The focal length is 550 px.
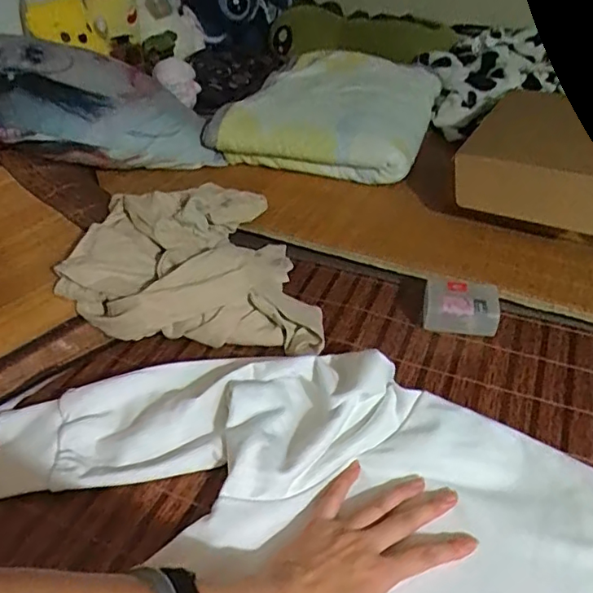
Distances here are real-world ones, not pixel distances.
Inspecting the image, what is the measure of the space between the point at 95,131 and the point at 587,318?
2.318 ft

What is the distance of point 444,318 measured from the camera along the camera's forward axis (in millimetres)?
637

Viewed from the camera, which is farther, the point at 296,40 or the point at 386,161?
the point at 296,40

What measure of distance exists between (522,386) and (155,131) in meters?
0.643

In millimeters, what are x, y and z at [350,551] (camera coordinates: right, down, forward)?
(43, 201, 435)

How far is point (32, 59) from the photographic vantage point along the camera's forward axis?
2.629 ft

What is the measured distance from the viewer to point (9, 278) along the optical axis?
0.677m

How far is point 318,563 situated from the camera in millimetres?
424

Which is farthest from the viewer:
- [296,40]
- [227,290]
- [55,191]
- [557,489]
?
[296,40]

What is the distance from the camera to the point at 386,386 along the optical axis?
55.6cm

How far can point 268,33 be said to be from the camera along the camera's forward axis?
1263 millimetres

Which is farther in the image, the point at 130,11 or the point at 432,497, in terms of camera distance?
the point at 130,11

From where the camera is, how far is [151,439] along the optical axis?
1.728 feet

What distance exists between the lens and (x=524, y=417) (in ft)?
1.839

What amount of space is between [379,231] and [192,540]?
1.556 ft

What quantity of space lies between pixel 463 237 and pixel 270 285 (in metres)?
0.284

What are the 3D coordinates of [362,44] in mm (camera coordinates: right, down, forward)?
(153, -580, 1269)

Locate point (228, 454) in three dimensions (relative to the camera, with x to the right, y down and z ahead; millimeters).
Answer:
(-63, 146, 509)

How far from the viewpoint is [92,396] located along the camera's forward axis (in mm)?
567

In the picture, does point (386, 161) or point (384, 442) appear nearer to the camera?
point (384, 442)

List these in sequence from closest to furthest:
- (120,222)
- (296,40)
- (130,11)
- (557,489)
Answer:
(557,489)
(120,222)
(130,11)
(296,40)

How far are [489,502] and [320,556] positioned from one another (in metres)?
0.161

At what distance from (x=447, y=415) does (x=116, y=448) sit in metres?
0.318
